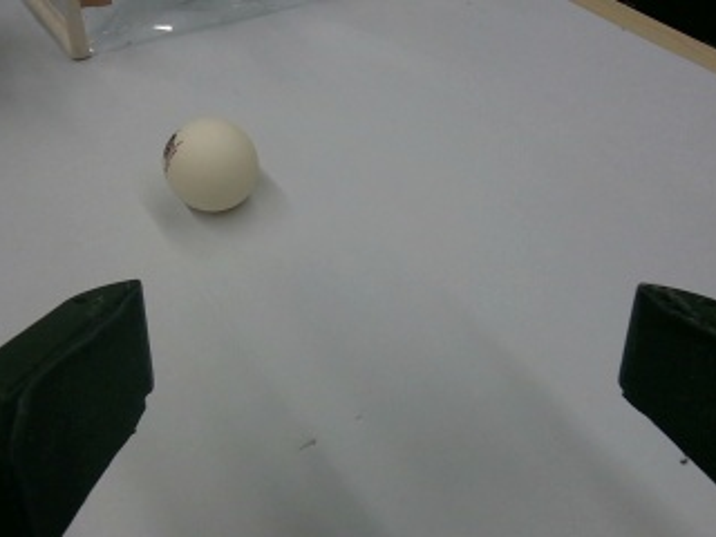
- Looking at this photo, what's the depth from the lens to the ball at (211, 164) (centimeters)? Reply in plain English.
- I'd say 19.2 centimetres.
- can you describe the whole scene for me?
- a small off-white ball with a dark printed mark sits on a plain pale surface. two dark gripper fingers come in from the left and right edges. at the top there's some clear plastic and light wood-coloured edging, and a few dark specks are scattered on the surface.
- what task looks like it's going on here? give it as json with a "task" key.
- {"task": "probably picking up the ball with the open gripper"}
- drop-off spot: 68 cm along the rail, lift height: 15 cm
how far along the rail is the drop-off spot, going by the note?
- 68 cm
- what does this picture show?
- an off-white ball resting on a light grey surface, seen between and beyond two dark gripper fingers.
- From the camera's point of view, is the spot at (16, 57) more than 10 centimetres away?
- Yes
